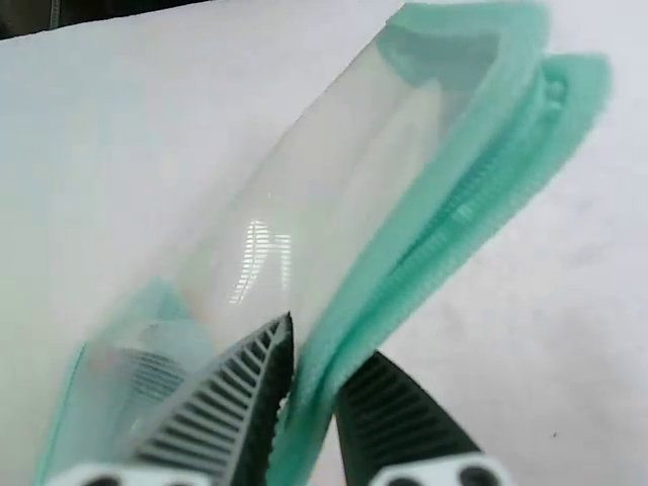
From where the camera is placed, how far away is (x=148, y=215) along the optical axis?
256 millimetres

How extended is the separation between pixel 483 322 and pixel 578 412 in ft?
0.185

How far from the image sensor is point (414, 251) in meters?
0.116

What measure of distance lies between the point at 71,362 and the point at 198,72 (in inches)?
7.47

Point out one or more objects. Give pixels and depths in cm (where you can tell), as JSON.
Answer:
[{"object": "zip teeth", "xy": [456, 213]}, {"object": "pouch", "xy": [334, 193], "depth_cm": 23.3}]

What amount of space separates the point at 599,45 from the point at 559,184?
0.119 m

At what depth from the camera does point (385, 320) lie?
0.370ft

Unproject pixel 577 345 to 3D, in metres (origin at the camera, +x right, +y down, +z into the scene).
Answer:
(0.122, 0.050, 0.223)

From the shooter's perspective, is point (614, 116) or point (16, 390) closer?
point (16, 390)

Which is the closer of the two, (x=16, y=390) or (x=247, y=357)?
(x=247, y=357)

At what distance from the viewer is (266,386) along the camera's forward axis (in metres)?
0.107

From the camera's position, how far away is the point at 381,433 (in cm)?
9.3

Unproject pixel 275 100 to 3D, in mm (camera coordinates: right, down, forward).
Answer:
(-31, -90, 288)

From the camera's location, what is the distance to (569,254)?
243 millimetres

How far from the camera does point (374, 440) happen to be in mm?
92

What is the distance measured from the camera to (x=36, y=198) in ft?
0.859

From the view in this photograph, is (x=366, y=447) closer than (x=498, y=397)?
Yes

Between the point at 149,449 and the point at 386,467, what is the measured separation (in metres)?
0.042
